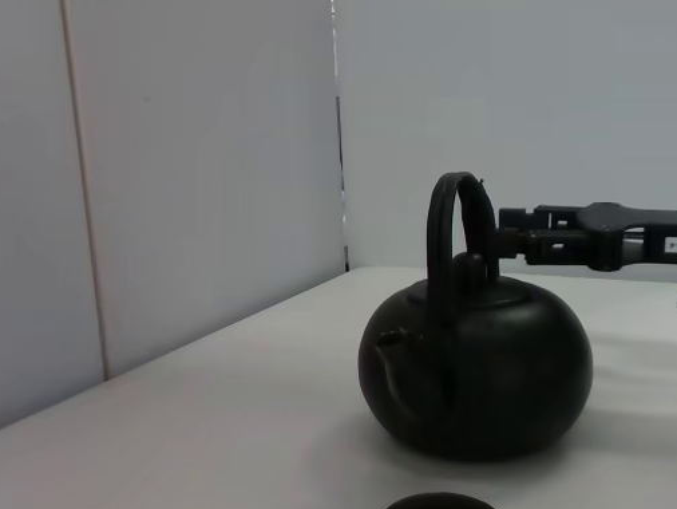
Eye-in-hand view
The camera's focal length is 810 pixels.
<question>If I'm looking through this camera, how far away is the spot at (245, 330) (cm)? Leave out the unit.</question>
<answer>74.3</answer>
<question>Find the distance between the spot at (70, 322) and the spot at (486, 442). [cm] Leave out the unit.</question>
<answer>32.5</answer>
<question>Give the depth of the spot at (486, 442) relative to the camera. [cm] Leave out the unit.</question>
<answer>42.7</answer>
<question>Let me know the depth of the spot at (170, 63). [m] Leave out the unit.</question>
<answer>0.682</answer>
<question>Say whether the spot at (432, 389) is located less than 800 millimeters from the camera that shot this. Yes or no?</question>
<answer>yes</answer>
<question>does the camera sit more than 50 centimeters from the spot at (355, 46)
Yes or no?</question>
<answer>yes</answer>
